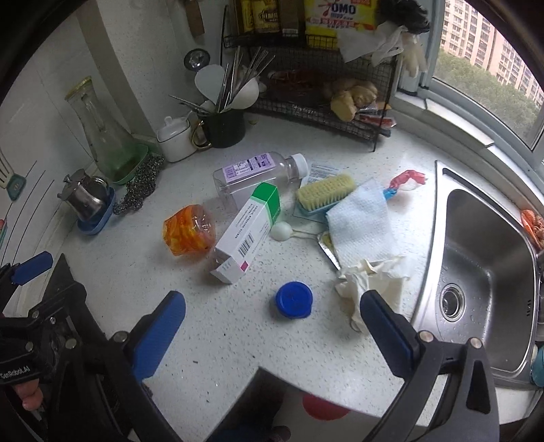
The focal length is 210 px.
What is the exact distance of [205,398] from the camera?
0.610ft

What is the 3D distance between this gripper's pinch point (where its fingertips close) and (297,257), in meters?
0.14

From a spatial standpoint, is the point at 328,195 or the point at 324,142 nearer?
the point at 328,195

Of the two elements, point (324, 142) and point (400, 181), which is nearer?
point (400, 181)

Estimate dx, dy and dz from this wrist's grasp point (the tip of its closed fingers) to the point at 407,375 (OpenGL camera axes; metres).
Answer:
(0.051, -0.020, 0.076)

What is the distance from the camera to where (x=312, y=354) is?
0.21 m

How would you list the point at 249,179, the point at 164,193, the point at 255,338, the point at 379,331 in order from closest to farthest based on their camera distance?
the point at 379,331, the point at 255,338, the point at 249,179, the point at 164,193

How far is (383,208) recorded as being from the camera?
0.844 ft

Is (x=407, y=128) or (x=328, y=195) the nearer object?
(x=328, y=195)

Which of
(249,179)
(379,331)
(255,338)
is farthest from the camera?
(249,179)

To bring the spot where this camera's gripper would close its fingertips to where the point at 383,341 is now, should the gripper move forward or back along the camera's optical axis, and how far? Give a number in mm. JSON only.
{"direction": "back", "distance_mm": 52}

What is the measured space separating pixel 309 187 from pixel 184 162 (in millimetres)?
276

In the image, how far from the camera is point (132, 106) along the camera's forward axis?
286 millimetres

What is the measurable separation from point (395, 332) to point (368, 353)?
0.567 ft

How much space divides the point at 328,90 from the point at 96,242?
584 mm

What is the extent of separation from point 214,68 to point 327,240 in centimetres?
39.7

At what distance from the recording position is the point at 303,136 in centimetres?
38.4

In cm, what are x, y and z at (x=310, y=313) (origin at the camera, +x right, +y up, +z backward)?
(4.4, -9.7, -23.0)

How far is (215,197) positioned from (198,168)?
0.310 ft

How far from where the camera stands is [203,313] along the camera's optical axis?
243 mm

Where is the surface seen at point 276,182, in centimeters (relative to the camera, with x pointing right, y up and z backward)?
(0.4, 7.1, -29.1)

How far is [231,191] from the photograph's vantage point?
0.897ft

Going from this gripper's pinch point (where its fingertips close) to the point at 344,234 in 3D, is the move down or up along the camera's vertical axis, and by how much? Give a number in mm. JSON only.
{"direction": "up", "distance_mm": 33}

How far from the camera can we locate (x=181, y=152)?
0.37 metres

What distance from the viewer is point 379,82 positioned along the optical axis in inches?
11.69

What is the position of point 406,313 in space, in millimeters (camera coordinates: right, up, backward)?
(170, -105, -210)

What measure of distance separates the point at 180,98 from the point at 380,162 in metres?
0.41
